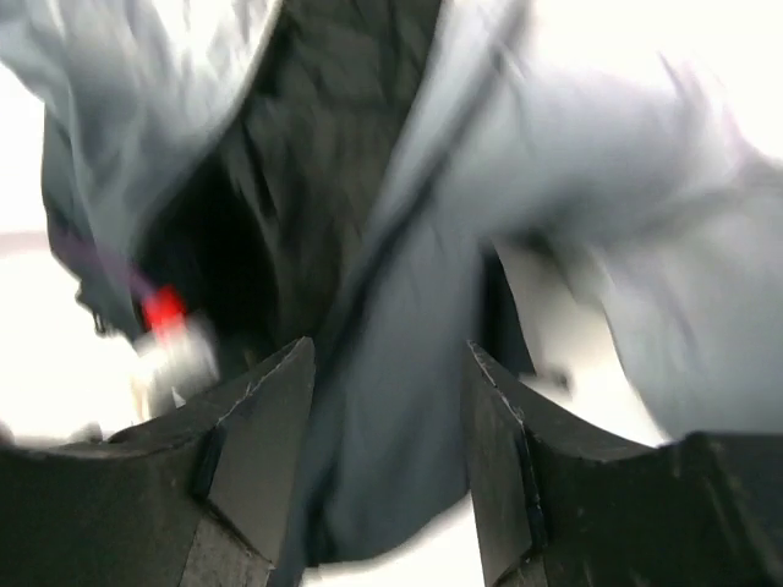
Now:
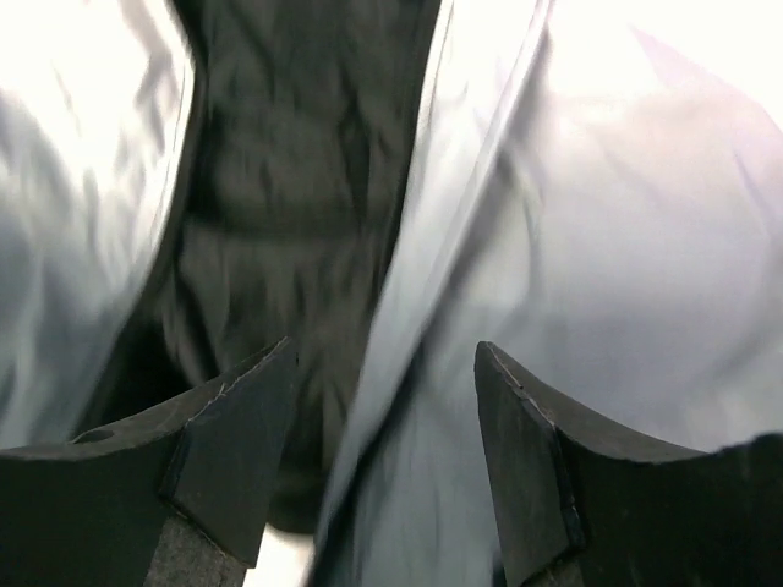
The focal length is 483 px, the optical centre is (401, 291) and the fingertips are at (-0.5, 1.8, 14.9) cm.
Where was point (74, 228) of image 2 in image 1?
[170, 88]
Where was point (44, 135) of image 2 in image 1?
[160, 20]
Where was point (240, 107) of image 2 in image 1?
[309, 20]
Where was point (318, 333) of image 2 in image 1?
[345, 185]
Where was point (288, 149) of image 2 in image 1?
[338, 64]
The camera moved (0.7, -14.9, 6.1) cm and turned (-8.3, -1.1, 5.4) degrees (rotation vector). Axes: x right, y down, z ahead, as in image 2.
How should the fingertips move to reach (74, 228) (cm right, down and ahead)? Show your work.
Same point in image 1: (170, 88)
Lens distortion: small
Corrected for the turn = (170, 88) rotated by (8.3, 1.1, -5.4) degrees = (143, 27)
Parallax in y = 27 - 228 = -201 px
Pixels from centre = 27 - 291 = -264 px
Depth = (focal length * move down - pixels from centre * move ahead) / parallax = (483 * (-14.9) - (-264) * 6.1) / (-201) = (-7196.7 - (-1610.4)) / (-201) = -5586.3 / (-201) = 27.8 cm
Right of the camera ~ -19.1 cm
Down from the camera ~ -3.7 cm
From the fingertips = (right, down, depth) - fingertips = (-19.1, -3.7, 27.8) - (-0.5, 1.8, 14.9) = (-18.6, -5.5, 12.9) cm
Would the fingertips close on that exact spot? no
